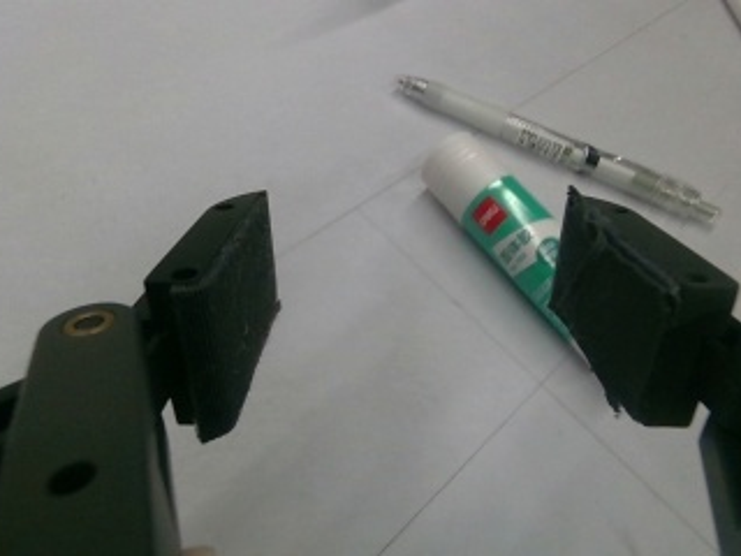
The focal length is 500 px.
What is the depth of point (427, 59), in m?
0.24
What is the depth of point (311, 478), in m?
0.14
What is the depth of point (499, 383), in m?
0.16
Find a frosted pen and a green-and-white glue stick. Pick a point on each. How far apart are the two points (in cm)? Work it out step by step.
Frosted pen: at (665, 191), depth: about 20.7 cm
Green-and-white glue stick: at (499, 214), depth: about 16.9 cm
Difference in the image plane: about 8.0 cm
Depth difference = 20.7 - 16.9 = 3.8 cm
Distance = sqrt(difference in the image plane^2 + depth difference^2) = sqrt(8.0^2 + 3.8^2) = 8.9 cm
